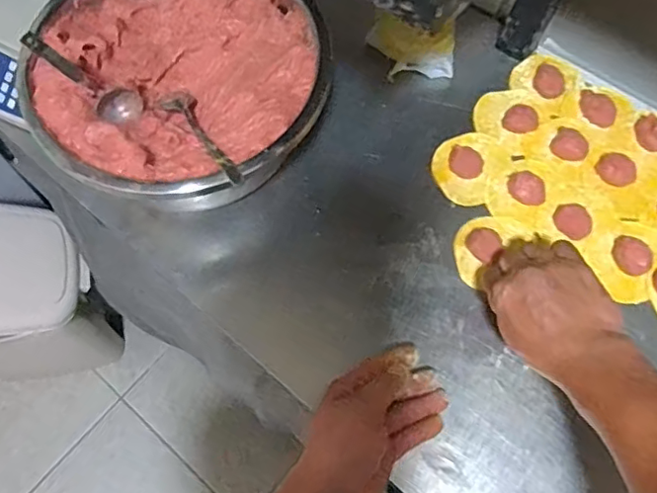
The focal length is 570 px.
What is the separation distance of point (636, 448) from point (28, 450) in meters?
1.26

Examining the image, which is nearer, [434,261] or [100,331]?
[434,261]

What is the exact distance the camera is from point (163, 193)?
1.543 feet

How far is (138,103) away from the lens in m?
0.52

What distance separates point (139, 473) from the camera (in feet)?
4.05

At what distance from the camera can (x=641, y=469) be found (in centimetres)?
37.6

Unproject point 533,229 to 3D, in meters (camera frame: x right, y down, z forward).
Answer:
(0.207, -0.018, 0.604)

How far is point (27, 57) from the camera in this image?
0.51m

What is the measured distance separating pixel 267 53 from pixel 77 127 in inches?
7.69

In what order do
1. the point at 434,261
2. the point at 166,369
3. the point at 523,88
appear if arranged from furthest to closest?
the point at 166,369 → the point at 523,88 → the point at 434,261

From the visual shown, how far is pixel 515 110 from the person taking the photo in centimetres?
65.3

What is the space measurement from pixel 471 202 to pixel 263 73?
252 millimetres

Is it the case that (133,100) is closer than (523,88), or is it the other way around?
(133,100)

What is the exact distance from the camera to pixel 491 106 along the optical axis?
65.2cm

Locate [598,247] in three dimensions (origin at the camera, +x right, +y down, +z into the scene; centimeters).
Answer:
(26.6, 0.0, 59.5)

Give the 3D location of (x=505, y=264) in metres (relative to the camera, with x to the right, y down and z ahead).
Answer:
(0.153, 0.015, 0.519)

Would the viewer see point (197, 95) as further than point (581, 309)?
Yes

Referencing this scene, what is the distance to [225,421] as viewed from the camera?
1257 mm

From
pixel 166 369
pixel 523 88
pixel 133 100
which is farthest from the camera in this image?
pixel 166 369

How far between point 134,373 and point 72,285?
1.382 ft

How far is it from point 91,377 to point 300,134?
104.7cm

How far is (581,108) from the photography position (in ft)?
2.14

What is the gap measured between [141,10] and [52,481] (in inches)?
41.71
